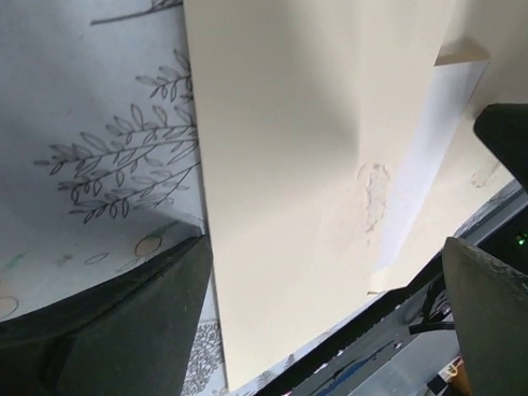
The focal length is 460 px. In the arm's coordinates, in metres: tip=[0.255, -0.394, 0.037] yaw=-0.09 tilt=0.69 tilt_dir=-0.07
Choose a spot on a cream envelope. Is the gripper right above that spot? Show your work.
Cream envelope: at (325, 20)
Spot straight below the gripper: (279, 201)
Error right in the image ≈ 0.020 m
Error up in the image ≈ 0.061 m
Image right, in the arm's axes = (cos(yaw), sin(yaw)) = (cos(-0.09), sin(-0.09)) = (0.996, -0.090)
Image up, in the arm's axes = (-sin(yaw), cos(yaw)) = (0.090, 0.996)
Move = error right × image right + error up × image up = 0.020 × (0.996, -0.090) + 0.061 × (0.090, 0.996) = (0.025, 0.059) m
Goal = tip + move = (0.255, -0.394) + (0.025, 0.059) = (0.280, -0.335) m
Length of the move = √(0.025² + 0.059²) = 0.064 m
Lined up (within 0.02 m)? 0.064 ≥ 0.02, so no
